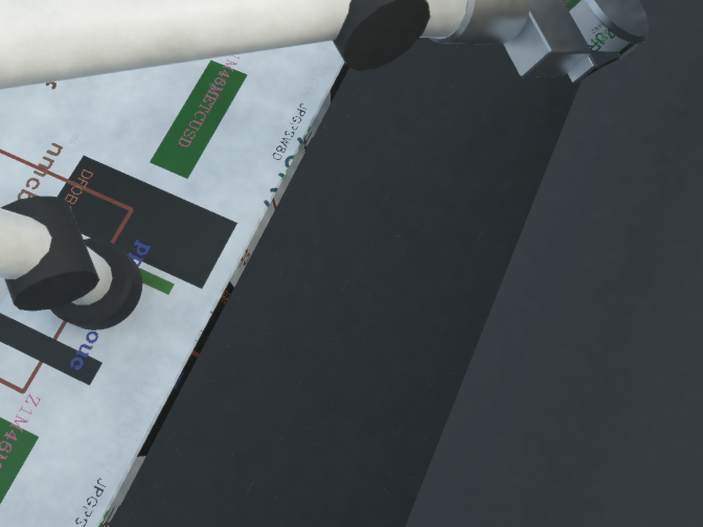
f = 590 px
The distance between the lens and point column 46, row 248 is 40.8 centimetres.
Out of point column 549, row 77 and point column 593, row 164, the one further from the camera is point column 549, row 77.
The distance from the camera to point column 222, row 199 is 56.8 centimetres.
